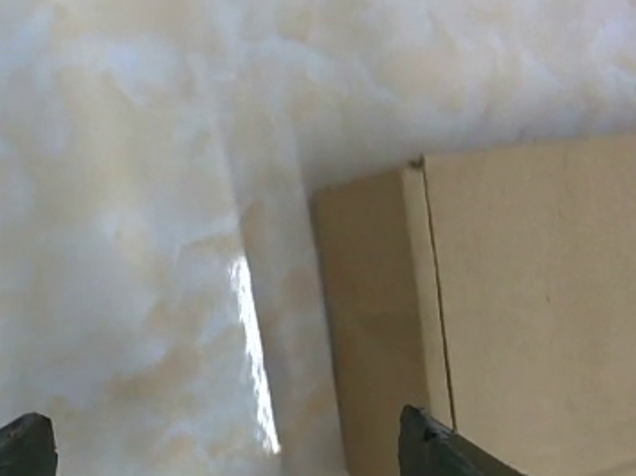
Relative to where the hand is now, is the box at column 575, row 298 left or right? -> right
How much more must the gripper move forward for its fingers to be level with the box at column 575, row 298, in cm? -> around 4.5 centimeters
